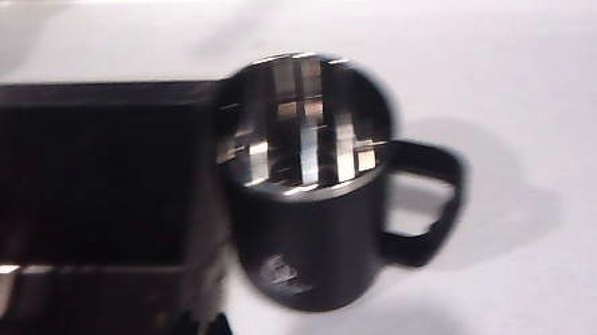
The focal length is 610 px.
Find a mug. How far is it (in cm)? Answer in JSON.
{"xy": [307, 155], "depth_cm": 27.7}
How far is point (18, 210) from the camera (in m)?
0.512
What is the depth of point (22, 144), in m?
0.457
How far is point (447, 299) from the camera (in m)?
0.319
